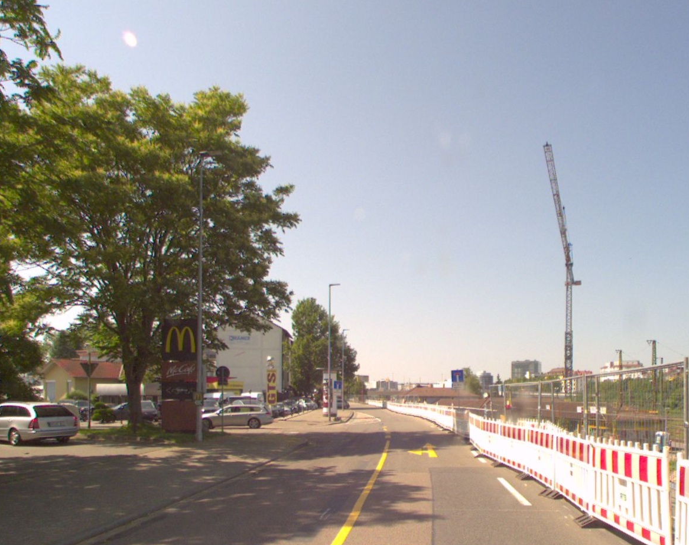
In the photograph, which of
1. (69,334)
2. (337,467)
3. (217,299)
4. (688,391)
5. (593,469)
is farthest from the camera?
(217,299)

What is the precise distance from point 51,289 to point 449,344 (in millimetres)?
16791

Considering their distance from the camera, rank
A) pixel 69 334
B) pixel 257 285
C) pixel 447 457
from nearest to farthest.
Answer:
pixel 447 457 → pixel 69 334 → pixel 257 285

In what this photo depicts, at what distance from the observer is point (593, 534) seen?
5.89 metres

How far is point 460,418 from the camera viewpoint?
72.9 feet

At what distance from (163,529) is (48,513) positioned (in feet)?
6.29

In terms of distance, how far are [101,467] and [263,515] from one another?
7.19 meters

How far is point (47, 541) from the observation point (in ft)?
21.0

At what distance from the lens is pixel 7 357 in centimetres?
2853

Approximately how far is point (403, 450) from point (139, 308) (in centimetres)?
1112

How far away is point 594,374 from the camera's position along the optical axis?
8224 millimetres

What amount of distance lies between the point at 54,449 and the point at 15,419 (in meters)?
1.86

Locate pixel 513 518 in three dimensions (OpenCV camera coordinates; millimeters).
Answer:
(2200, 3104, 6809)

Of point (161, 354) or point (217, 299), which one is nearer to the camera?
point (161, 354)

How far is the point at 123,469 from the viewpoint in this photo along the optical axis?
43.1ft

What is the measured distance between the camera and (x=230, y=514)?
26.1 ft

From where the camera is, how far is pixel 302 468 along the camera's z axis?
1383cm

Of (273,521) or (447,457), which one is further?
(447,457)

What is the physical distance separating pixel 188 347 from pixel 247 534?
16.5 metres

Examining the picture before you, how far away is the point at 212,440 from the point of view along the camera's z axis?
2088cm

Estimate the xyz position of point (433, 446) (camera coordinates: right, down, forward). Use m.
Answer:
(3.02, 5.72, 18.45)

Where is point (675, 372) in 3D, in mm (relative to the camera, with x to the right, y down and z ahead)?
(3429, 976, 5538)

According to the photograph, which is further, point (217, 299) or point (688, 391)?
point (217, 299)
